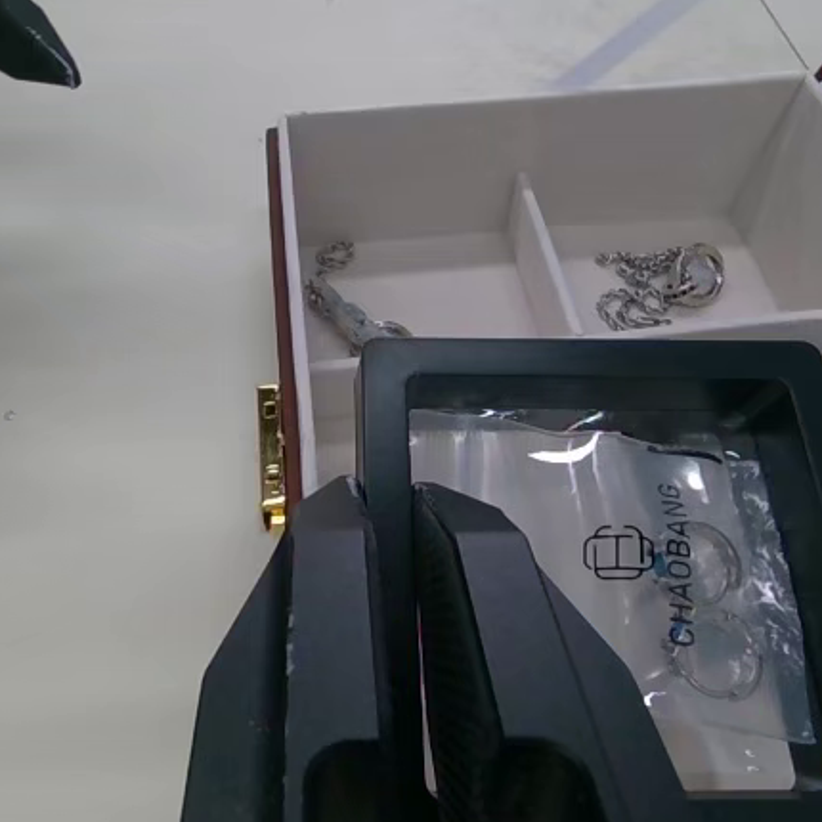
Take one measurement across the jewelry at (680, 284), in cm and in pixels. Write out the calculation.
Physical size: about 4.0 cm
Endpoints: (604, 292), (722, 280)
Size in the image = sqrt((722 - 604)^2 + (292 - 280)^2) = 119 px
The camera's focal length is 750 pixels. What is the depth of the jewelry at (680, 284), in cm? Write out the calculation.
Depth = focal length * physical size / size in the image = 750 * 4.0 / 119 = 25.2 cm
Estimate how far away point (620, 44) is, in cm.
32.7
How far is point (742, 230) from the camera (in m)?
0.249
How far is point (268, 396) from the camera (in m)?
0.184
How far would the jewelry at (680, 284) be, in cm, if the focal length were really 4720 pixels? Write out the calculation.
Depth = focal length * physical size / size in the image = 4720 * 4.0 / 119 = 158.7 cm
